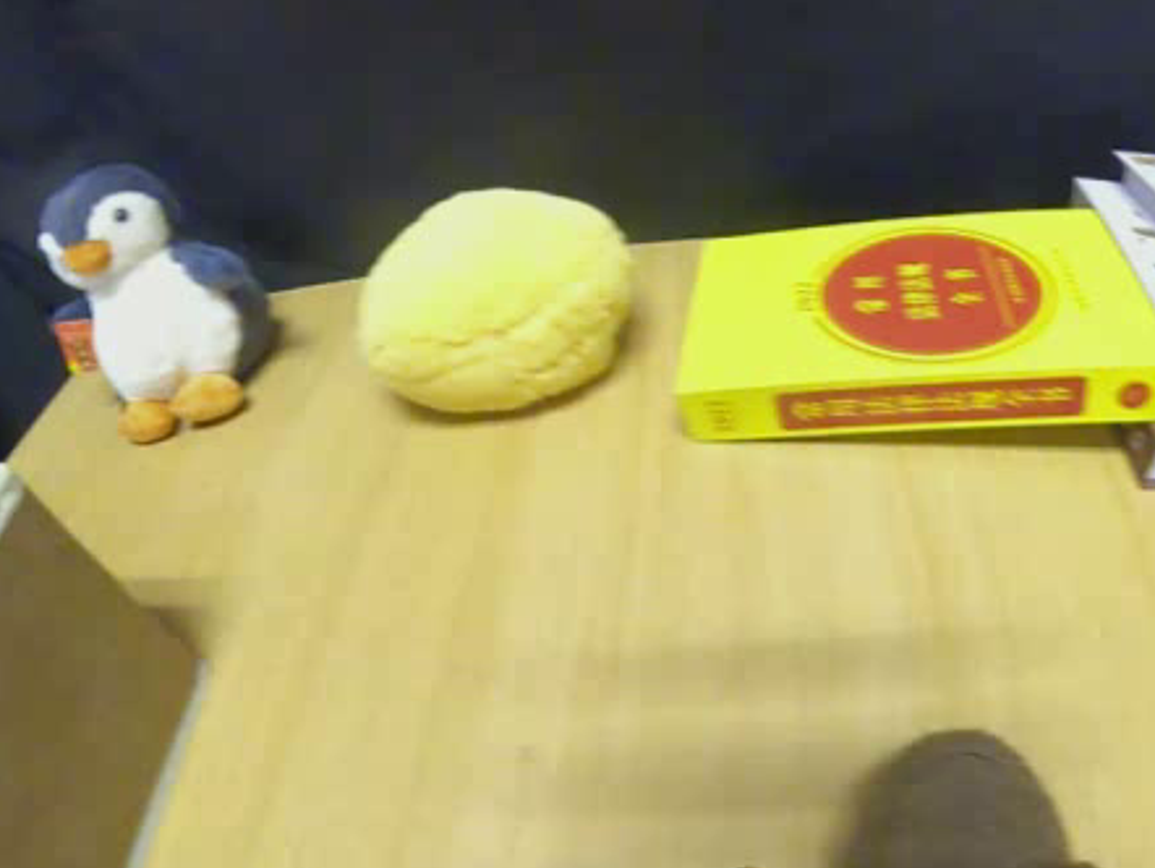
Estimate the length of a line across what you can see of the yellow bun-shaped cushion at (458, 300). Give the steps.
Actual size ≈ 15.4 cm
Opposite edges: (361, 300), (628, 300)
Size in pixels = 628 − 361 = 267 px
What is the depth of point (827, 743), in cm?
32.4
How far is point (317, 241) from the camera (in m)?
0.808
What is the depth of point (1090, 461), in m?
0.377
